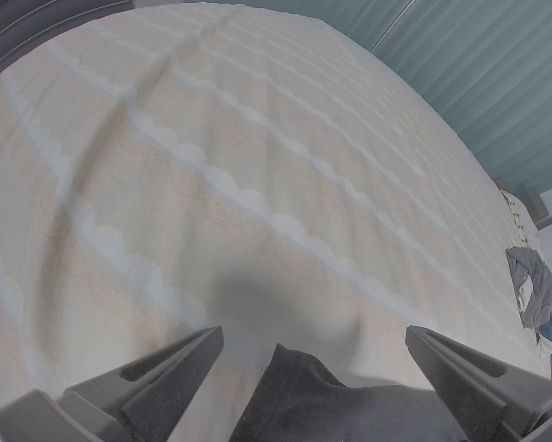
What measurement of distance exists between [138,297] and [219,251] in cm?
5.1

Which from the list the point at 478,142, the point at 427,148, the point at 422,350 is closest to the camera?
the point at 422,350

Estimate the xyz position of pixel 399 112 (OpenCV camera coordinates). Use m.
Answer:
(0.275, -0.260, 0.375)

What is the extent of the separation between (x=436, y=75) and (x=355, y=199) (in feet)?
4.563

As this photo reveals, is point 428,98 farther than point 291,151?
Yes

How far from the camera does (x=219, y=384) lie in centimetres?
8.3

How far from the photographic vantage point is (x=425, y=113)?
539 mm

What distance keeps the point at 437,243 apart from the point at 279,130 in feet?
0.756

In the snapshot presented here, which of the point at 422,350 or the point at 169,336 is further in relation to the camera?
the point at 169,336

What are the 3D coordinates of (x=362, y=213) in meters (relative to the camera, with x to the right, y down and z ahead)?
(0.079, -0.008, 0.172)

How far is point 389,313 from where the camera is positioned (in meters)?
0.133

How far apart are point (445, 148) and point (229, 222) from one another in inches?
24.40

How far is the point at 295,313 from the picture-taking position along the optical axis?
114 millimetres

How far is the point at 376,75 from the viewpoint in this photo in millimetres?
477

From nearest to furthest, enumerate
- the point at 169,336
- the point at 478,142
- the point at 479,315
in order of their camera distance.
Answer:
the point at 169,336
the point at 479,315
the point at 478,142

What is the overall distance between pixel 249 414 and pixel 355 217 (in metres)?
0.161

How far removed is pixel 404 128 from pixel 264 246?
15.52 inches

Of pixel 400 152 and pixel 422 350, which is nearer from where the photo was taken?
pixel 422 350

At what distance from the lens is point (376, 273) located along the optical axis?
0.481 feet

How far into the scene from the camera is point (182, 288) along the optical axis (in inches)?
3.96

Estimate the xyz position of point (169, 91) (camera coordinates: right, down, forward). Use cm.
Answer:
(-10.4, -12.1, 16.3)

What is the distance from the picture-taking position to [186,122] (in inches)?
5.95

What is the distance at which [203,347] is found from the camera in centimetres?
7.7
